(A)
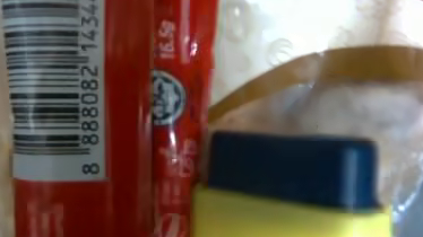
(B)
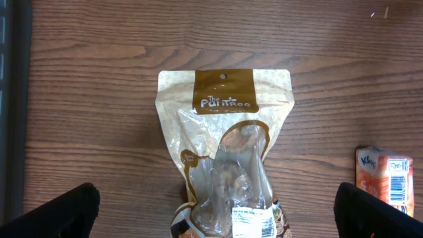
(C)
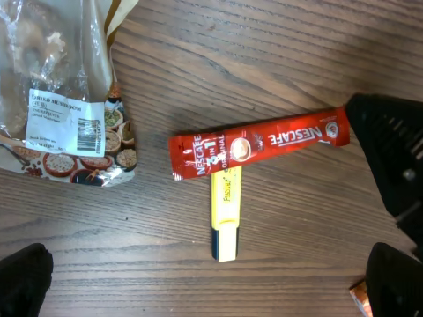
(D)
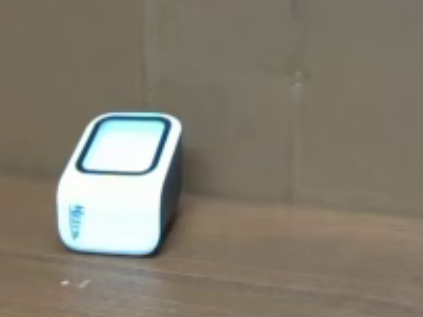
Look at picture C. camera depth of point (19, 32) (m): 0.158
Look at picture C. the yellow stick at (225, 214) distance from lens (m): 0.244
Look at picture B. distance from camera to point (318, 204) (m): 0.259
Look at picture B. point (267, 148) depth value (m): 0.251
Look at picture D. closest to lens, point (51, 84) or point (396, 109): point (396, 109)
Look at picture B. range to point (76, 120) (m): 0.259
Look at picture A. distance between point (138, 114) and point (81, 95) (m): 0.010
